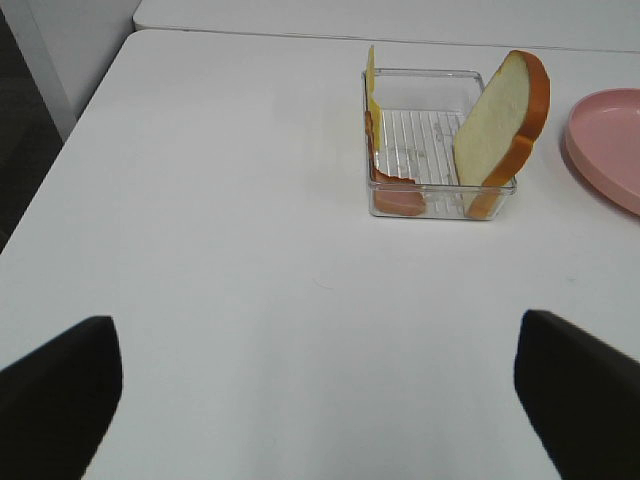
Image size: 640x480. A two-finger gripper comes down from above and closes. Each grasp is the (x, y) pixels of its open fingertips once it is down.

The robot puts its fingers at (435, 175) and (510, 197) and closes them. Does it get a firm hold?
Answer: No

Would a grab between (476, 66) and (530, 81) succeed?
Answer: No

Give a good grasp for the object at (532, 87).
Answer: [[481, 78], [551, 99]]

